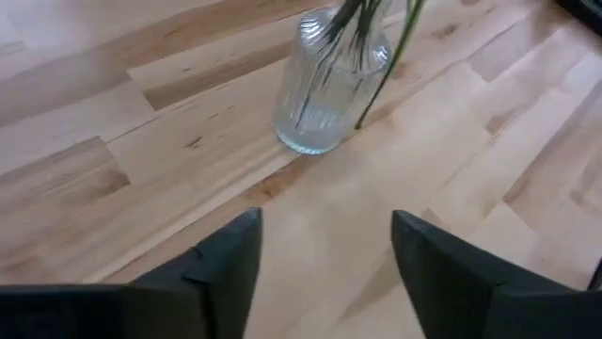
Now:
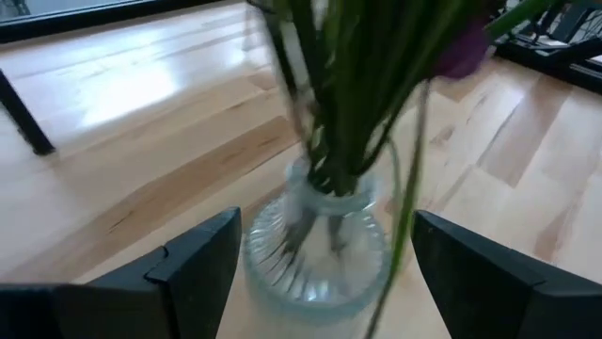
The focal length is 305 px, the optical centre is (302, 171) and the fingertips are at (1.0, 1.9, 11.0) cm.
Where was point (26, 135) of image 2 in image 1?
out of view
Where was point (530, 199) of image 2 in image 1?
[497, 93]
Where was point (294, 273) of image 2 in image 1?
[334, 50]
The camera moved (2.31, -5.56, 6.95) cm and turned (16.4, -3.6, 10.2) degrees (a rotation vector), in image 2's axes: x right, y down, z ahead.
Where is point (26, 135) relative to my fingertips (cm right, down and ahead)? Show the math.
Match in image 1: out of view, so can't triangulate
Depth ~ 23.8 cm
Right of the camera ~ -21.8 cm
Down from the camera ~ -2.9 cm
From the fingertips = (right, down, depth) - fingertips = (-21.8, -2.9, 23.8) - (1.0, 1.9, 11.0) = (-22.8, -4.8, 12.8) cm
Between the fingers? no
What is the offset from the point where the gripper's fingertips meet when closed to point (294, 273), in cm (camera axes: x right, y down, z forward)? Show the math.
Match in image 1: (334, 50)
Lens distortion: small
Corrected for the turn = (334, 50) rotated by (-16.4, 3.6, -10.2) degrees = (337, 137)
Disparity in y = 137 - 273 = -136 px
Pixels from centre = 137 - 171 = -34 px
Depth = (focal length * move down - pixels from centre * move ahead) / disparity = (305 * (-5.56) - (-34) * 6.95) / (-136) = (-1695.8 - (-236.3)) / (-136) = -1459.5 / (-136) = 10.7 cm
Right of the camera = (x - centre x) * depth / focal length = (294 - 302) * 10.7 / 305 = -0.3 cm
Down from the camera = (y - centre y) * depth / focal length = (273 - 171) * 10.7 / 305 = 3.6 cm
From the fingertips = (right, down, depth) - fingertips = (-0.3, 3.6, 10.7) - (1.0, 1.9, 11.0) = (-1.3, 1.7, -0.3) cm
Between the fingers? maybe
